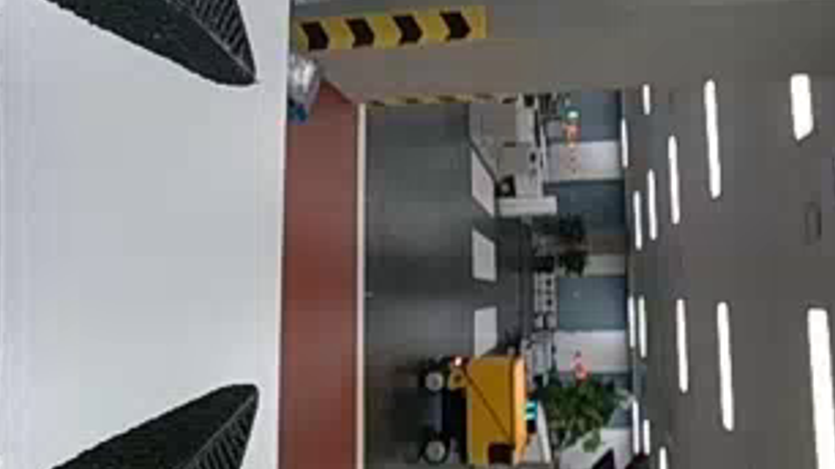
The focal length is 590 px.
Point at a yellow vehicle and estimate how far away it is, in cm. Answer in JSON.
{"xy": [476, 385], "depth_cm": 428.6}
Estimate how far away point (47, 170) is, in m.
0.328
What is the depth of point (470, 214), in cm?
678.0
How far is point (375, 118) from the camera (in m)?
3.628
